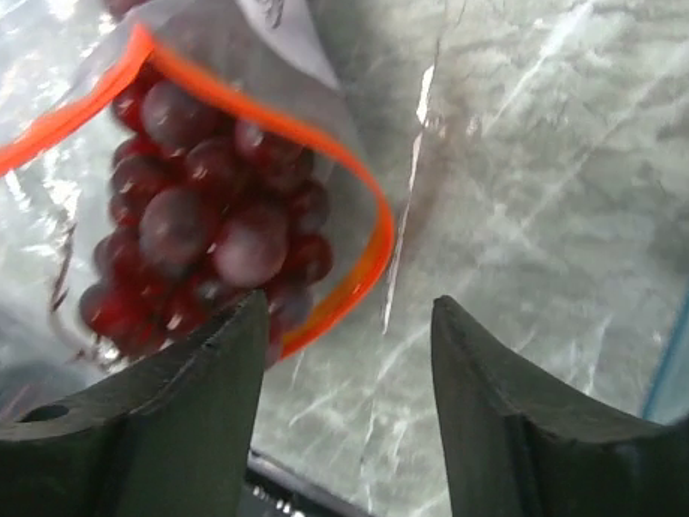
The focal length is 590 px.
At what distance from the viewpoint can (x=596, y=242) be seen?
0.603 feet

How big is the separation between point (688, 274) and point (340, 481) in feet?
0.623

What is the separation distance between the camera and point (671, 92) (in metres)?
0.157

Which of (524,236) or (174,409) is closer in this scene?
(174,409)

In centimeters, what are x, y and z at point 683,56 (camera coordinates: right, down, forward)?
(9.2, -5.5, 15.2)

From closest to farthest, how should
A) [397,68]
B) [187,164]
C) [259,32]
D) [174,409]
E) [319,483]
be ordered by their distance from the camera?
[174,409], [259,32], [187,164], [397,68], [319,483]

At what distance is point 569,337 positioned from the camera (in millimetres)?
202

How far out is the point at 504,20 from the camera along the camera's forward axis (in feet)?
0.562

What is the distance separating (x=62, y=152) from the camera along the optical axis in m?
0.294

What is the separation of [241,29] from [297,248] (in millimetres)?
70

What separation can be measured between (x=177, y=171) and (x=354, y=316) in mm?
102

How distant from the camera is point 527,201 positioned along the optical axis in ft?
0.622

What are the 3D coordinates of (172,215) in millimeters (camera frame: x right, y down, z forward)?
(-46, -12, 161)

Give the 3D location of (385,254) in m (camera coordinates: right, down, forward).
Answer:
(0.015, -0.002, 0.217)

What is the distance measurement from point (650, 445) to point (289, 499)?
1.007 feet

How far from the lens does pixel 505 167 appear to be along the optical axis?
0.189m

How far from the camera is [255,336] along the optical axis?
136 millimetres

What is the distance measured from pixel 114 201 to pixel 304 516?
21.1 centimetres

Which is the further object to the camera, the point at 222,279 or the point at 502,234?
the point at 502,234

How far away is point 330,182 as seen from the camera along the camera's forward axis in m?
0.225

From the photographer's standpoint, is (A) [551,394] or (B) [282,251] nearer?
(A) [551,394]

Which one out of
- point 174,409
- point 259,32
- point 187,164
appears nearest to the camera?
point 174,409
